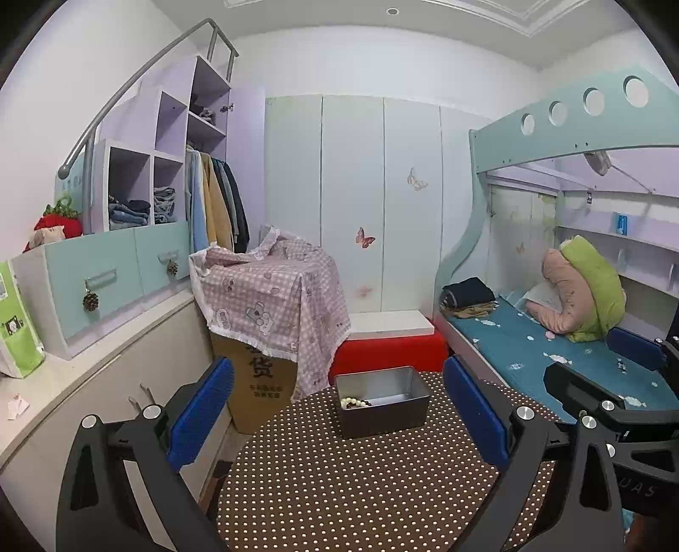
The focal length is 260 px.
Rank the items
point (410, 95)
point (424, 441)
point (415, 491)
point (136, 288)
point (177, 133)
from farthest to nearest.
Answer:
point (410, 95)
point (177, 133)
point (136, 288)
point (424, 441)
point (415, 491)

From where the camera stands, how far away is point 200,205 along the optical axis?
102.3 centimetres

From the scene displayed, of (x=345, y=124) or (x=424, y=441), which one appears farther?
(x=345, y=124)

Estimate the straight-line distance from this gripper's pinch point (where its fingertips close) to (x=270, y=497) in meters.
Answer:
0.289

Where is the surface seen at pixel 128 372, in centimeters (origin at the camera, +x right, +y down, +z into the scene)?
(-57.5, 23.5, 50.9)

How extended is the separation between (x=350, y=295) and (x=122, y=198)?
4.747 feet

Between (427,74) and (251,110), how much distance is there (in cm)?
125.5

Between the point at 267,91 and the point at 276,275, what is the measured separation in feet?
4.513

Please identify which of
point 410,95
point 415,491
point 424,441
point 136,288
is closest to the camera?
point 415,491

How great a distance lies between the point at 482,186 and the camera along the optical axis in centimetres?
154.5

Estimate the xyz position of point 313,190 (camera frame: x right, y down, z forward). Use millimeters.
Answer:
(-169, -598, 1574)

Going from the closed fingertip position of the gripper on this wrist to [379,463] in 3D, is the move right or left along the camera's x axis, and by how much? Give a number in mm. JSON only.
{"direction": "right", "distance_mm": 57}

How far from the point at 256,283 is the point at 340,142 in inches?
43.64

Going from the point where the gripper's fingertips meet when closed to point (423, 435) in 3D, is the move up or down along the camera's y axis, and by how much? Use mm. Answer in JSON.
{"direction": "down", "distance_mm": 210}

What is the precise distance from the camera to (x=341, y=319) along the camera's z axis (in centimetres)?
149.3

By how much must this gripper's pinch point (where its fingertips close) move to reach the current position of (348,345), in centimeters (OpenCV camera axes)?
(4.4, 29.9, 131.7)

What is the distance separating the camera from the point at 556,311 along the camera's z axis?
1186mm

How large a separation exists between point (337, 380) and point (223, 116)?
1.714m

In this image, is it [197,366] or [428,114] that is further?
[428,114]

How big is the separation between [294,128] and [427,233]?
1.121 metres

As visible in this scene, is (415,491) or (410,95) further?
(410,95)

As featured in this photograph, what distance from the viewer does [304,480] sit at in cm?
28.8

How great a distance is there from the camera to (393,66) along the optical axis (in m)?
1.344

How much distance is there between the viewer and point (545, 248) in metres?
1.677

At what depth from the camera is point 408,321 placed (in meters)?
1.603

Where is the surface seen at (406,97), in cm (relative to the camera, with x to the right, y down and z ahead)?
(44.7, -128.2, 141.6)

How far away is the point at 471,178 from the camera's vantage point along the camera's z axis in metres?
1.560
